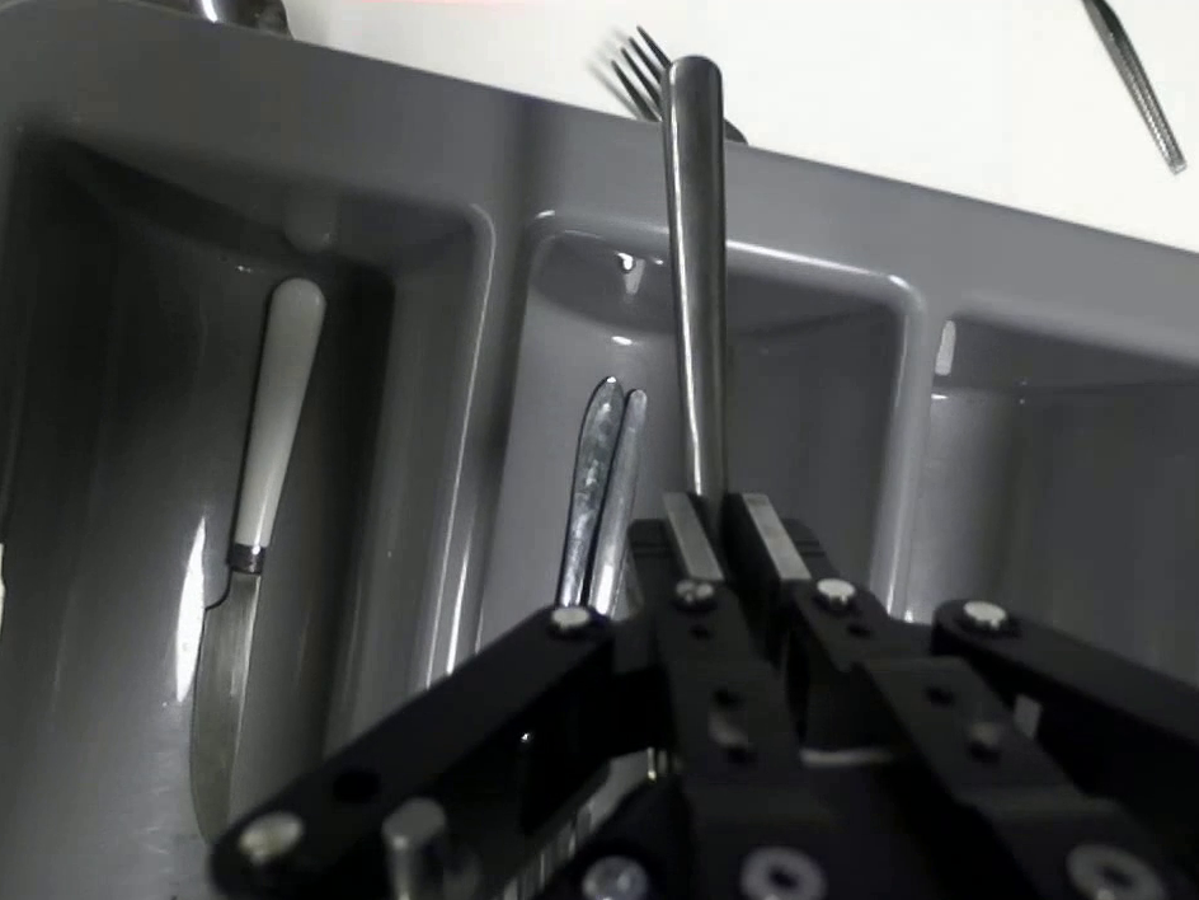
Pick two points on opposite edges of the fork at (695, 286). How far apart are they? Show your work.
True span ≈ 8.8 cm
Edge pixels: (691, 56), (700, 500)
Apparent span = √((700 − 691)² + (500 − 56)²) = 444 px
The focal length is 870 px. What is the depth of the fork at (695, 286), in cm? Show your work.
Depth = focal length × true span ÷ apparent span = 870 × 8.8 ÷ 444 = 17.2 cm
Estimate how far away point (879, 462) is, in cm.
25.4
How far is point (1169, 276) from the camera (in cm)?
26.8
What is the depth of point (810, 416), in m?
0.286
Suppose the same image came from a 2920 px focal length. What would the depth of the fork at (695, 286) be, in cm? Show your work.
Depth = focal length × true span ÷ apparent span = 2920 × 8.8 ÷ 444 = 57.9 cm
